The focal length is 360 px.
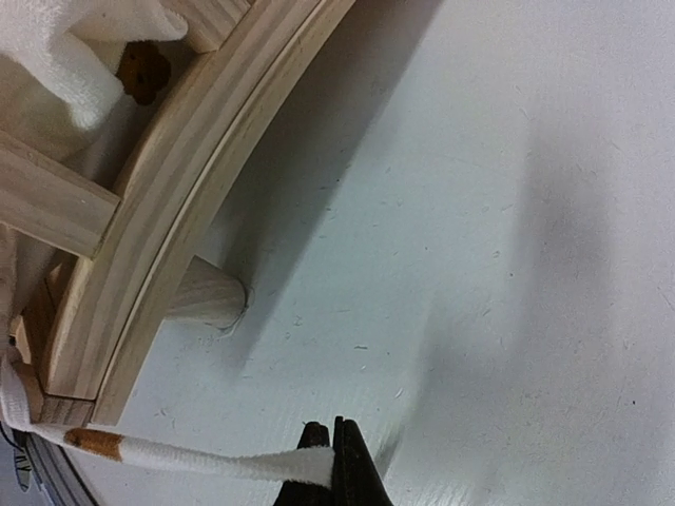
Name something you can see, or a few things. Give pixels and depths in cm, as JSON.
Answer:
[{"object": "white tabletop", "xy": [475, 211], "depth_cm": 17.8}]

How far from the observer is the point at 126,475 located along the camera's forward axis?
23.9cm

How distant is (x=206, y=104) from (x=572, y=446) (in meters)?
0.21

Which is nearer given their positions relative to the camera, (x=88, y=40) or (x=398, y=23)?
(x=88, y=40)

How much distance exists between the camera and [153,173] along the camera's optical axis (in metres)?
0.12

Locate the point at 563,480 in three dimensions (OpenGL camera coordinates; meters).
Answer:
(0.103, -0.099, -0.115)

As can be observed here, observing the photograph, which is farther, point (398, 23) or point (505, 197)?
point (398, 23)

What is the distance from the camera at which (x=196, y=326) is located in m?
0.25

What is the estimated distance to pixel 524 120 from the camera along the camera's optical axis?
17.9cm

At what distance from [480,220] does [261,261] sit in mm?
139

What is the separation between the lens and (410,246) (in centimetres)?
19.0

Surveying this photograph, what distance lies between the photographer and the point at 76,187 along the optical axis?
0.322ft

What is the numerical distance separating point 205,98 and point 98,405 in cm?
13.6

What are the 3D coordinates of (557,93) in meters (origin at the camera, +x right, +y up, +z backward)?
(0.135, 0.096, -0.172)

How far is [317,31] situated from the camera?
15.1 cm

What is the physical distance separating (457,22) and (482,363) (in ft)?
0.79

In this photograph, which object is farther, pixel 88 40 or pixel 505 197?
pixel 505 197

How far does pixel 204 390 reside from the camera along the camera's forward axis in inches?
8.90
